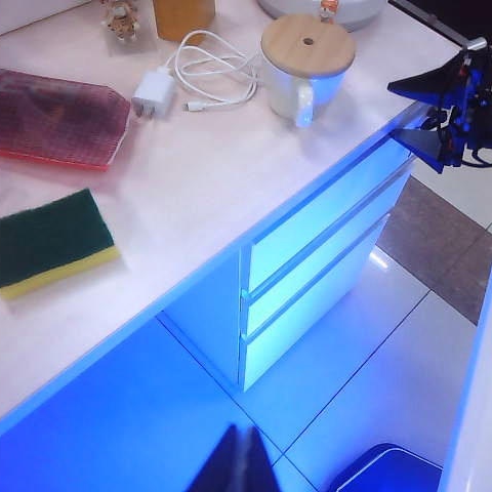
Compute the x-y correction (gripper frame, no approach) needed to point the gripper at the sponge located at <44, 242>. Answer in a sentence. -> You'd move 20.7 centimetres to the left and 11.5 centimetres down.
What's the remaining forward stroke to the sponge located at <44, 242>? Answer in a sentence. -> I'd say 29.3 centimetres.
